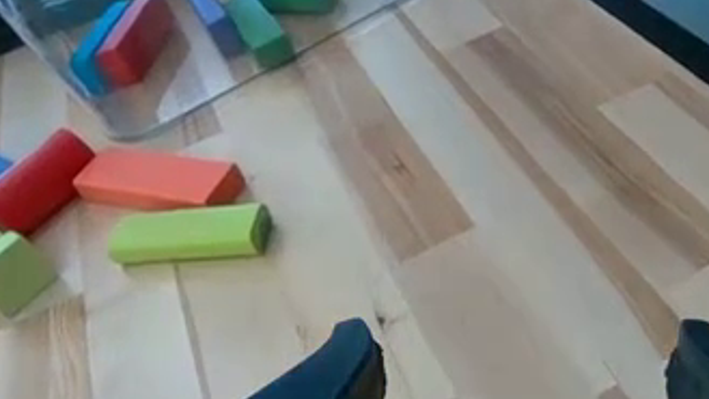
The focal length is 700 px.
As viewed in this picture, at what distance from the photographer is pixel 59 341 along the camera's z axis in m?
0.333

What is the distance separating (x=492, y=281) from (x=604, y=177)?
0.246ft

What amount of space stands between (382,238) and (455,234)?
0.034 m

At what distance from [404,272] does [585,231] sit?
80 millimetres

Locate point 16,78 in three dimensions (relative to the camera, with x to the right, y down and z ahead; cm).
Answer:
(-23.4, -8.4, 53.5)

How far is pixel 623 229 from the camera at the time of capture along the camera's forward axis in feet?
0.929

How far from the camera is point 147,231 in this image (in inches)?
13.80

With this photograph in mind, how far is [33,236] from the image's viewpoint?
15.60 inches

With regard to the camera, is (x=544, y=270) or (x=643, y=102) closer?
(x=544, y=270)

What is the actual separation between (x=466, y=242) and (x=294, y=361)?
3.49 inches

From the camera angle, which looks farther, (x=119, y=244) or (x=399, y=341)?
(x=119, y=244)

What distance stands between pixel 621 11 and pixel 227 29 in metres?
0.230

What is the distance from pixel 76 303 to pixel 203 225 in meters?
0.071

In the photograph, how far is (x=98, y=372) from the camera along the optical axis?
12.34 inches

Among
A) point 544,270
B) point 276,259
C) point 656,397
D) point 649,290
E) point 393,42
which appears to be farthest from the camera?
point 393,42

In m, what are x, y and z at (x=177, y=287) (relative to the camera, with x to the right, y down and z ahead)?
(-0.080, 0.041, 0.336)

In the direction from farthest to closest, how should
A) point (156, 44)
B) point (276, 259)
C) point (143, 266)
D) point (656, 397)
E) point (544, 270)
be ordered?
point (156, 44) → point (143, 266) → point (276, 259) → point (544, 270) → point (656, 397)

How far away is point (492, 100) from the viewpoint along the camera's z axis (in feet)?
1.211

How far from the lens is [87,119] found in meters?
0.470

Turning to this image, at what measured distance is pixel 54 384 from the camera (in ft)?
1.035

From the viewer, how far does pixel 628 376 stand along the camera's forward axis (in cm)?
23.6

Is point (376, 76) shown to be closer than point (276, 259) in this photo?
No

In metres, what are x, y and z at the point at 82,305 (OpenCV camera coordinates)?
(-0.125, 0.050, 0.347)
